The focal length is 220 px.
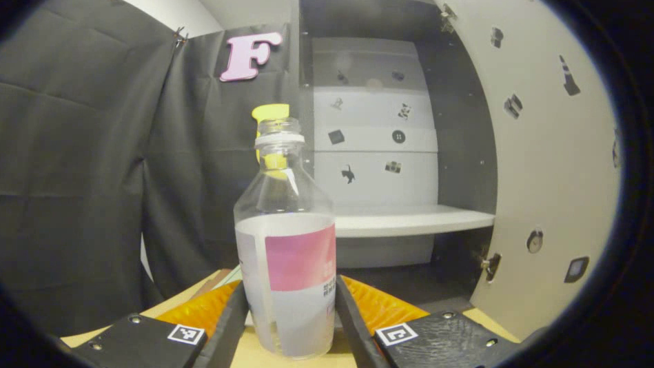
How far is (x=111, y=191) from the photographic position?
0.55 m

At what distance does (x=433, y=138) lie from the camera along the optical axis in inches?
24.04

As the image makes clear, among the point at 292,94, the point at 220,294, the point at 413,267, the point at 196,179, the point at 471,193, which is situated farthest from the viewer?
the point at 196,179

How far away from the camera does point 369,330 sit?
0.260 ft

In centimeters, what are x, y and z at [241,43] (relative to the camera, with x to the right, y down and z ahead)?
(-40.3, -81.1, 83.6)

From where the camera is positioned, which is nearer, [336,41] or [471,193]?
[471,193]

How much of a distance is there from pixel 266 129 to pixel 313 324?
0.14 meters

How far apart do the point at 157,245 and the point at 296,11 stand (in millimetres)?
1120

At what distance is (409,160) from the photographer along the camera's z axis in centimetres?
61.4

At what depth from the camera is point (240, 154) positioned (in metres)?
0.80

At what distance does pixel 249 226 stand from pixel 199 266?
95.3cm

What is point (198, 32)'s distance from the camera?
1299mm

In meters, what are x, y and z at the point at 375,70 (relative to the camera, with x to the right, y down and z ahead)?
(0.177, -0.416, 0.627)

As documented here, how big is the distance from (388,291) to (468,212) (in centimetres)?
26.9

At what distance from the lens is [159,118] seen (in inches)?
30.06

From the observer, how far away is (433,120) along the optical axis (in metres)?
0.61

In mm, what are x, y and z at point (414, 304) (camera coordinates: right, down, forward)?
(198, 291, 379)

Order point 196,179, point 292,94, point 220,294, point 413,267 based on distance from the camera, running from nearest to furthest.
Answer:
point 220,294, point 292,94, point 413,267, point 196,179

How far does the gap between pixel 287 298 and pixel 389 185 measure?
1.807 ft

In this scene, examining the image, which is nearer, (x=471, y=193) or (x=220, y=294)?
(x=220, y=294)

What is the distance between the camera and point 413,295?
1.377ft

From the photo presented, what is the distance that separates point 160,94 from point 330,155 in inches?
37.18
